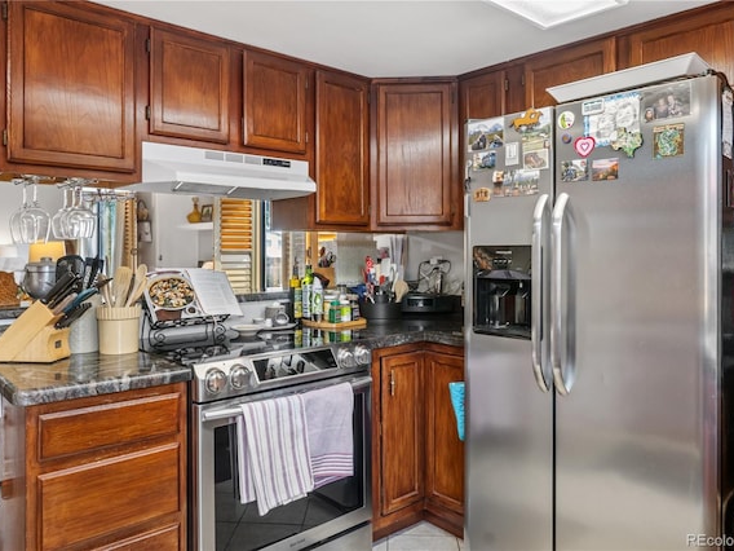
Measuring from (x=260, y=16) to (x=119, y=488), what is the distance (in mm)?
1803

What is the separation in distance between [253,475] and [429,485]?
3.47 ft

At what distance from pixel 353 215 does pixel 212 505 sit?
158 cm

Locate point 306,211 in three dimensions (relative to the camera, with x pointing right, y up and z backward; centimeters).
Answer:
(-31, 33, -273)

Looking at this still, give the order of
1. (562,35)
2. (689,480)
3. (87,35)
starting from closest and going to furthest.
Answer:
(689,480)
(87,35)
(562,35)

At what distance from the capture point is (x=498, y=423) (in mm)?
2159

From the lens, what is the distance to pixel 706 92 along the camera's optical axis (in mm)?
1635

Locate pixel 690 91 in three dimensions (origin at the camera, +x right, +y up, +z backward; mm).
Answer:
(995, 567, -1659)

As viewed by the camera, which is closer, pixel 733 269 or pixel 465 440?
pixel 733 269

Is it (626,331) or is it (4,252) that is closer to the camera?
(626,331)

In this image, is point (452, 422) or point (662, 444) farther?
point (452, 422)

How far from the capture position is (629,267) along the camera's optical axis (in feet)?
5.86

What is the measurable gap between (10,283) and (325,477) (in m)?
1.52

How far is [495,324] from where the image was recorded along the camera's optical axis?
2.21m

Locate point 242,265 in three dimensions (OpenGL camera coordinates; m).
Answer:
(-0.66, 0.05, -2.82)

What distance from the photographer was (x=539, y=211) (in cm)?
194

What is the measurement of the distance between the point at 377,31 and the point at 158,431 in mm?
1810

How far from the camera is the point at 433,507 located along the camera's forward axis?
8.64ft

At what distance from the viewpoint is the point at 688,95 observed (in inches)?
65.5

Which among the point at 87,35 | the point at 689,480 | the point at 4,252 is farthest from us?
the point at 4,252

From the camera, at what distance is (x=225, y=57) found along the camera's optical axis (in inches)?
93.0

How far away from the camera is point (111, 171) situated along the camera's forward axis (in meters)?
2.09

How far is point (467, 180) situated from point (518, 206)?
10.8 inches
